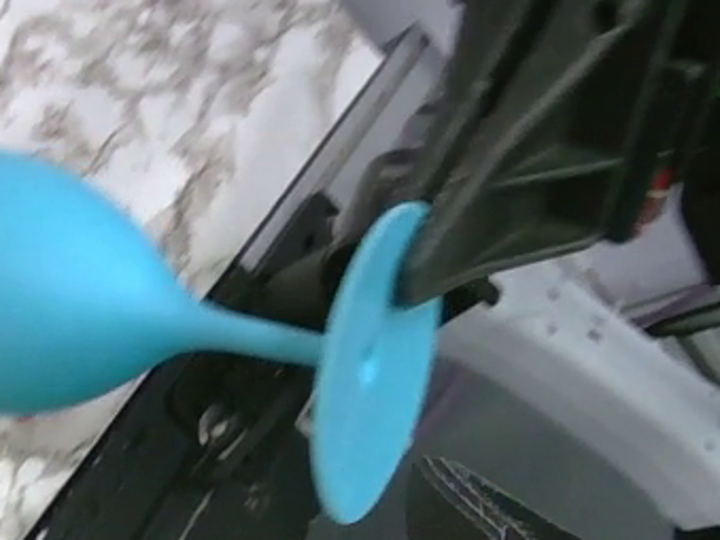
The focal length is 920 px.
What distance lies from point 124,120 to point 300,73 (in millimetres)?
164

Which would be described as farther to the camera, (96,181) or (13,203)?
(96,181)

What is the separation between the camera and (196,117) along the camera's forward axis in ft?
1.818

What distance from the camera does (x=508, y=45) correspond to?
240 mm

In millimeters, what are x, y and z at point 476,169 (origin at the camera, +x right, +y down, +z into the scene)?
(26, -23, 226)

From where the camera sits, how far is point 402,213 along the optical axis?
0.216 meters

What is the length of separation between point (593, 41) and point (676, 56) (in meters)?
0.042

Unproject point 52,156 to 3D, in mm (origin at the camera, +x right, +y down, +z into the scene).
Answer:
(-161, -60, 467)

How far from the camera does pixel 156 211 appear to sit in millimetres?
508

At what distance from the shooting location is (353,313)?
8.02 inches

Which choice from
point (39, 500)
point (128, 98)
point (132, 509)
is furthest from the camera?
point (128, 98)

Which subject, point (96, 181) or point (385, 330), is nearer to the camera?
point (385, 330)

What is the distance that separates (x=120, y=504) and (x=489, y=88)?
289 mm

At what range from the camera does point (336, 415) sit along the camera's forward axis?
0.662 ft

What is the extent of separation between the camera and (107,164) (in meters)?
0.493

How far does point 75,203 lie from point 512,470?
49.0 centimetres

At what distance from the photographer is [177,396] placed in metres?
0.468

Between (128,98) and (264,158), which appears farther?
(264,158)

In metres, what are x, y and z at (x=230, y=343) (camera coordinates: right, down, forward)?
(-0.033, 0.018, 0.228)

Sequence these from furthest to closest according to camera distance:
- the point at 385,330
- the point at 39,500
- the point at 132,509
the point at 132,509 → the point at 39,500 → the point at 385,330

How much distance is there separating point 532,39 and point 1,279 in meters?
0.144

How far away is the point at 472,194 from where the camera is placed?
0.225 m

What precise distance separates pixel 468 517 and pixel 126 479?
35.0cm
